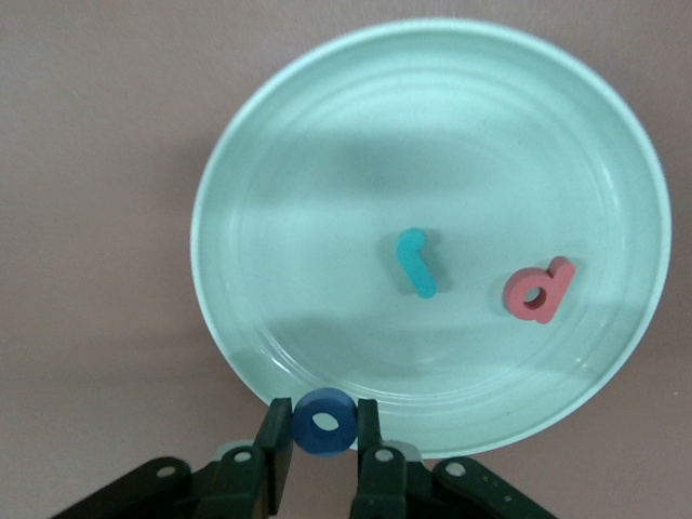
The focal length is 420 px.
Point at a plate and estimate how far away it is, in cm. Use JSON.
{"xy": [465, 132], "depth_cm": 17.1}
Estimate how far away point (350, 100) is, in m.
0.167
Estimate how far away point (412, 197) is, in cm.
18.3
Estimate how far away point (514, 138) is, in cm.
16.9
